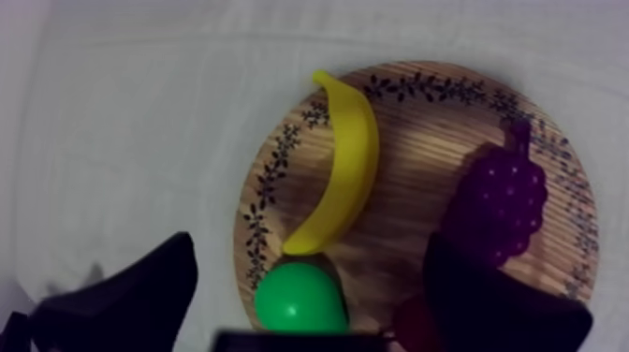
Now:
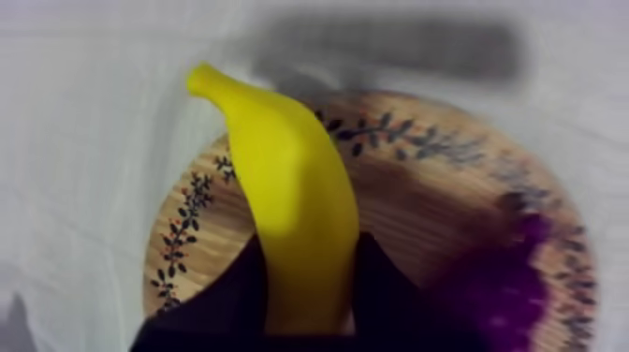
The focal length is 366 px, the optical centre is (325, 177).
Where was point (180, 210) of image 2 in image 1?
[273, 153]
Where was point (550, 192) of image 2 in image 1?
[534, 115]
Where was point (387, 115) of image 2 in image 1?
[418, 74]
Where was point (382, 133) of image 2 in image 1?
[416, 85]
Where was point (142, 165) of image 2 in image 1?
[240, 127]
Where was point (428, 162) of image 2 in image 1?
[447, 101]
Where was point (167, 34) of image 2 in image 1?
[259, 34]
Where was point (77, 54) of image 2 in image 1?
[180, 53]
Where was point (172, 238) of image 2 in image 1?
[265, 176]
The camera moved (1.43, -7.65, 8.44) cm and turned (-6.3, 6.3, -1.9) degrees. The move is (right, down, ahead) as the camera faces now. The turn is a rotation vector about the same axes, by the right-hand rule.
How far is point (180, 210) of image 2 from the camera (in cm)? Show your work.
In image 1: (273, 153)
Lens distortion: too large to triangulate
Estimated depth ≈ 21.6 cm
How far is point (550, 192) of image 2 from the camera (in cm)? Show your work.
In image 1: (534, 115)
Lens distortion: too large to triangulate
Estimated depth ≈ 16.5 cm
